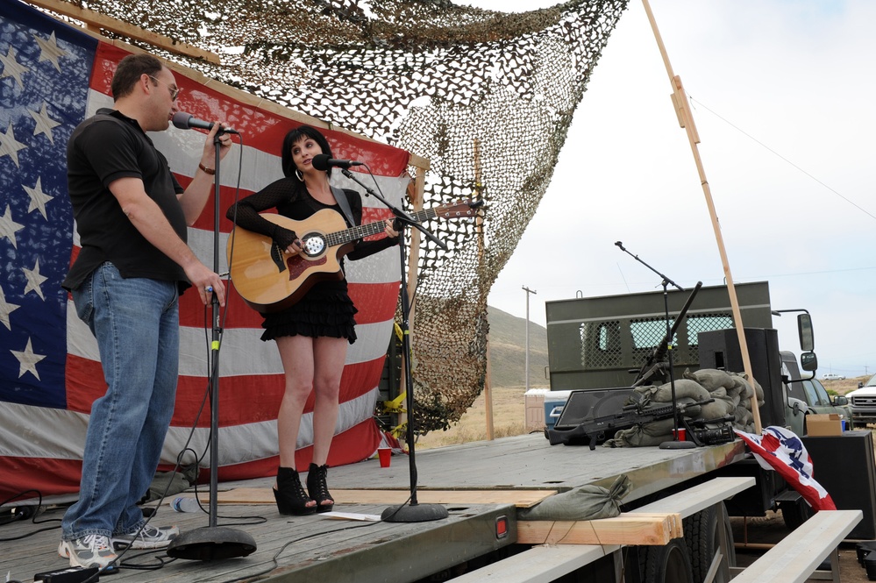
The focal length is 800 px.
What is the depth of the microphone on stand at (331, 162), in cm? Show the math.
Edges: (315, 155), (363, 165)
Real span ~ 17.2 cm
Span in the image = sqrt((363 - 315)**2 + (165 - 155)**2) = 49 px
Depth = focal length * real span / span in the image = 800 * 17.2 / 49 = 280.8 cm
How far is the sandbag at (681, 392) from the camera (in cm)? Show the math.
Edges: (653, 396), (710, 393)
Real span ~ 35.5 cm
Span in the image = sqrt((710 - 653)**2 + (396 - 393)**2) = 57 px
Depth = focal length * real span / span in the image = 800 * 35.5 / 57 = 498.2 cm
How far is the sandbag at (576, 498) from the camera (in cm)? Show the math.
Edges: (519, 518), (631, 486)
Real span ~ 37.9 cm
Span in the image = sqrt((631 - 519)**2 + (518 - 486)**2) = 116 px
Depth = focal length * real span / span in the image = 800 * 37.9 / 116 = 261.4 cm
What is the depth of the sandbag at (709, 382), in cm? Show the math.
Edges: (685, 377), (729, 374)
Real span ~ 29.3 cm
Span in the image = sqrt((729 - 685)**2 + (377 - 374)**2) = 44 px
Depth = focal length * real span / span in the image = 800 * 29.3 / 44 = 532.7 cm
